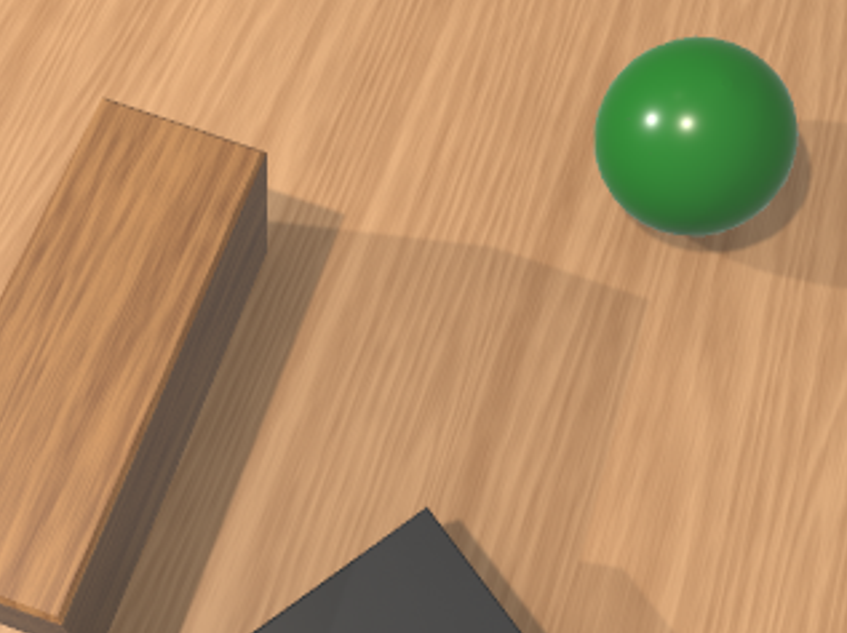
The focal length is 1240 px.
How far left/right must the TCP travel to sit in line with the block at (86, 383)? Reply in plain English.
Measured sideways from the fingers, the position of the block at (86, 383) is 0.072 metres left.
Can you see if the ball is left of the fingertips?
nope
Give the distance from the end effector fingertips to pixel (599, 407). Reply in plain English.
The gap from the gripper tips to pixel (599, 407) is around 0.249 metres.
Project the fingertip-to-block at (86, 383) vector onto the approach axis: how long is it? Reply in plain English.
Along where the gripper points, the separation between its tips and the block at (86, 383) is 0.167 metres.
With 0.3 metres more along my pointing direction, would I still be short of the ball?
nope
